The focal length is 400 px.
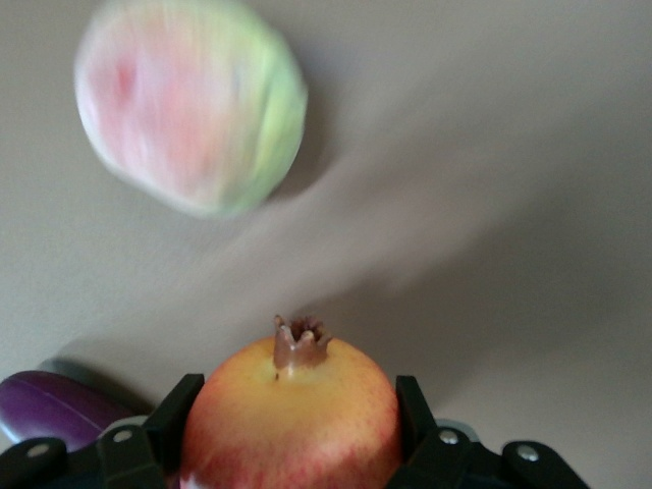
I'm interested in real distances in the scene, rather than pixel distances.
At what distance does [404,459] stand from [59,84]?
0.217m

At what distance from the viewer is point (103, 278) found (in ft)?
0.660

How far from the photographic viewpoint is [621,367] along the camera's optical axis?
0.594 feet

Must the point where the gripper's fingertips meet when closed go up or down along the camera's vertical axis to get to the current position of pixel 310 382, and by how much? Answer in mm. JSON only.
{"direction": "up", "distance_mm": 18}

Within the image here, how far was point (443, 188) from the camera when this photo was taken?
174mm

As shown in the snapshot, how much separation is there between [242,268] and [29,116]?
0.126 meters

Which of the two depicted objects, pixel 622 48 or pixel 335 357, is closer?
pixel 335 357

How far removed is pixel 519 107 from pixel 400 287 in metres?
0.093

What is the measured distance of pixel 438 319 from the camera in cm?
18.6

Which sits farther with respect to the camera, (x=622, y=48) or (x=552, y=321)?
(x=552, y=321)

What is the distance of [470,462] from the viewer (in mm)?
101

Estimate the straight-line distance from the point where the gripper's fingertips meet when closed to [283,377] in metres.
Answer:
0.045

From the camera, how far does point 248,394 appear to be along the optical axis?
0.387 feet

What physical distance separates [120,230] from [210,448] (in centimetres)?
12.9

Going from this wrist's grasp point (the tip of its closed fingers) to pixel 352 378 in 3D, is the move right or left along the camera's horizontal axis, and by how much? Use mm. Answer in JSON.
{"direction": "right", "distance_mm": 19}

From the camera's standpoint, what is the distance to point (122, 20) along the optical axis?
4.51 inches

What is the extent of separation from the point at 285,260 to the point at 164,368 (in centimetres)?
9.0

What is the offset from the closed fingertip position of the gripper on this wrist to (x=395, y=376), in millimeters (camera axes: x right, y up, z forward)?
(44, -5, 31)

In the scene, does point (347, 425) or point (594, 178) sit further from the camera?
point (594, 178)

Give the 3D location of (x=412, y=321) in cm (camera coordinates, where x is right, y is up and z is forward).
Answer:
(4.0, -3.6, 18.8)

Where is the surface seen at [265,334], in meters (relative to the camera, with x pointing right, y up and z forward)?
(-0.032, -0.045, 0.198)

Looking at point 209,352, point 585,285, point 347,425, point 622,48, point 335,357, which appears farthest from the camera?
point 209,352

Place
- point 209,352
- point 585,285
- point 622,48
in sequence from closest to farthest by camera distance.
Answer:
point 622,48
point 585,285
point 209,352

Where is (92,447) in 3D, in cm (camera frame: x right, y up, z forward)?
(-6.8, -5.8, 11.2)

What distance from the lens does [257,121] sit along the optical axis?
123 mm

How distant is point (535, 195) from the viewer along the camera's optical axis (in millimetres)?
170

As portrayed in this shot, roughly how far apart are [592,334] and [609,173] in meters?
0.073
